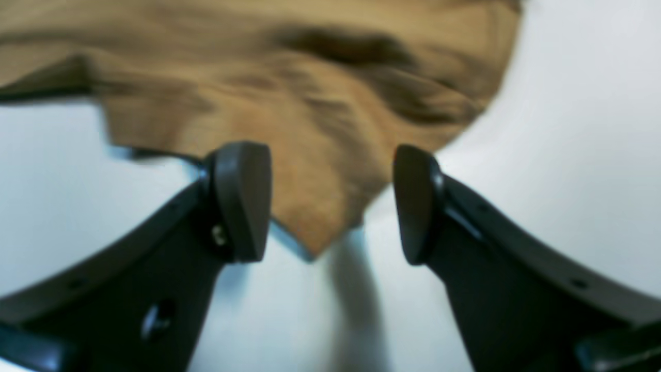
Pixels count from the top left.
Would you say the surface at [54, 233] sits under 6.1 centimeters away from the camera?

No.

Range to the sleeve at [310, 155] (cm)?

12.7 centimeters.

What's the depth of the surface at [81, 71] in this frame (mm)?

130 millimeters.

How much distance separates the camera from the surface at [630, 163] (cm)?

15.3 centimeters.

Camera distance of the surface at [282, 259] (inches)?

5.4 inches.

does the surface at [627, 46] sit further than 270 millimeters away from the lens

No.

